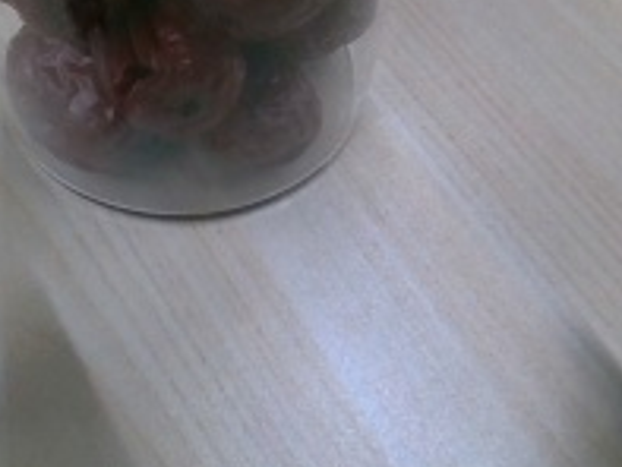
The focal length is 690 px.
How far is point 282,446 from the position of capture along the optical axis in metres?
0.094

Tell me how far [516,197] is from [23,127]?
0.264ft

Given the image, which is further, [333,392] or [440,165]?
[440,165]

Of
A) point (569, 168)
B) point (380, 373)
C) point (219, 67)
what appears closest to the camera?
point (219, 67)

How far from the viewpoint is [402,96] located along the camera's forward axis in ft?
0.413

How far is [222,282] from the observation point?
10.5cm

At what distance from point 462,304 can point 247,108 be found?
4.5 centimetres

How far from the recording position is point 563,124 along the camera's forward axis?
0.126 m

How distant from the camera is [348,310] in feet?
0.342

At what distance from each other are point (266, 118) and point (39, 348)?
0.153 feet

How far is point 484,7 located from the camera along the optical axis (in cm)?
13.8

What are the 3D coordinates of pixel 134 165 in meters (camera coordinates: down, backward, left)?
(-0.010, -0.100, 0.026)

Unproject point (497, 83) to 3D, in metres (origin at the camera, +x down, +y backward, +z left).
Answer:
(-0.027, -0.129, -0.033)

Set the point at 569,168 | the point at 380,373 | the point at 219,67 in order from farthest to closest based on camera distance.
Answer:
the point at 569,168
the point at 380,373
the point at 219,67

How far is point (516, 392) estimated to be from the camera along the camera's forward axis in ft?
0.331

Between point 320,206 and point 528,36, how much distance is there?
5.6 centimetres

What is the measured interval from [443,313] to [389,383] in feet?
0.046

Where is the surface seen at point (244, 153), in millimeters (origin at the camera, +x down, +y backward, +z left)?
(-12, -102, 10)

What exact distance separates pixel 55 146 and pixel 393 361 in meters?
0.059

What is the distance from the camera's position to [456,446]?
0.315 ft

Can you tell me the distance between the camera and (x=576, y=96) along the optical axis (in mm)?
129

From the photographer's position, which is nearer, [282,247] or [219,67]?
[219,67]

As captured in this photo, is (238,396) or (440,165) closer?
(238,396)
